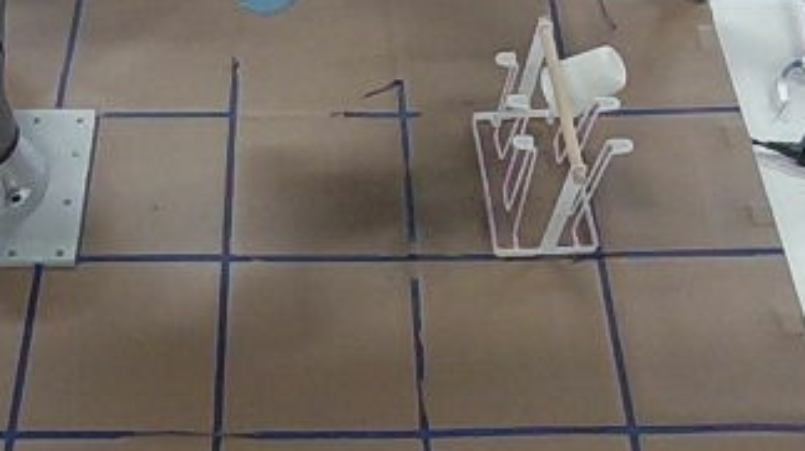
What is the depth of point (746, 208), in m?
1.208
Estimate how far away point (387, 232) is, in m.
1.197
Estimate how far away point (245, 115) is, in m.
1.299
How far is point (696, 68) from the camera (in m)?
1.336
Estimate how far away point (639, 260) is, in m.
1.170
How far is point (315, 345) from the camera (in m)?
1.118
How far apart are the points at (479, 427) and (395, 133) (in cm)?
44.4
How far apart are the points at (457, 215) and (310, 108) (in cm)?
26.7
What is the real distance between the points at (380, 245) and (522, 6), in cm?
48.8
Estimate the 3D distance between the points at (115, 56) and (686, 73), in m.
0.830
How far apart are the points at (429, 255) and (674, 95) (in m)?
0.449
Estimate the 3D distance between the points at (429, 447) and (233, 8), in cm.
74.9
